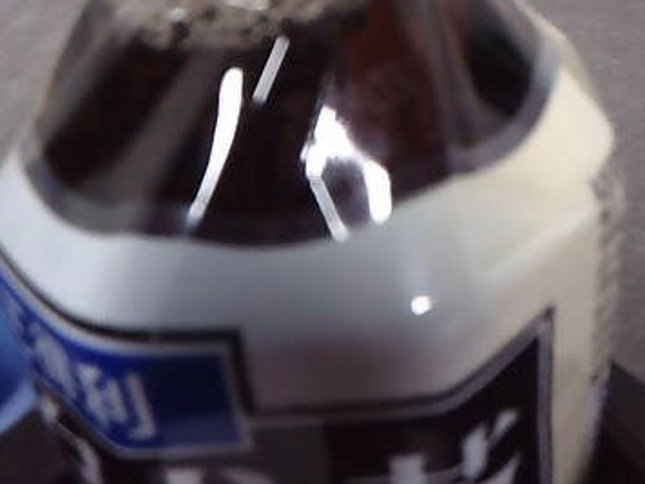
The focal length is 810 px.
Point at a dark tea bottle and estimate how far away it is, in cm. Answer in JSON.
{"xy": [303, 249], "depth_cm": 5.5}
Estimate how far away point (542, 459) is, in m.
0.070
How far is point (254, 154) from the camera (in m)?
0.058
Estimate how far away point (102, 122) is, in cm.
6.3
